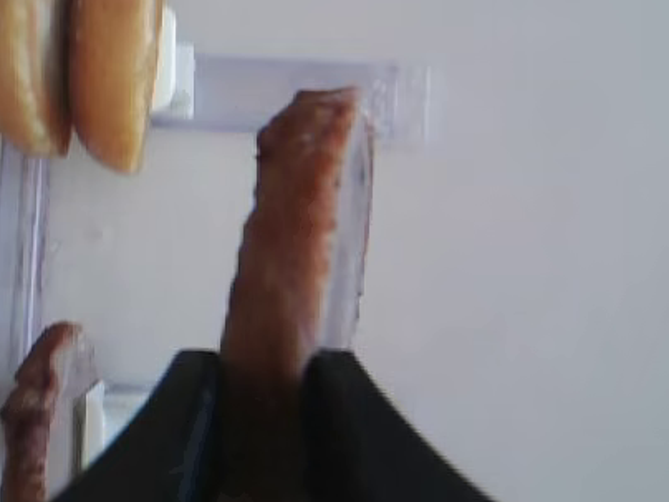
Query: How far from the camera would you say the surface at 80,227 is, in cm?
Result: about 34.2 cm
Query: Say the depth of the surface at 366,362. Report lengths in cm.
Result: about 35.2 cm
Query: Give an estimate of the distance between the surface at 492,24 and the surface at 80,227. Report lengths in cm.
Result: about 20.1 cm
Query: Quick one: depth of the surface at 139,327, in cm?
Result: about 34.3 cm
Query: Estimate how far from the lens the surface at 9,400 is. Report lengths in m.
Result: about 0.251 m
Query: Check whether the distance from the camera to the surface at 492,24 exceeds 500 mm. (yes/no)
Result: no
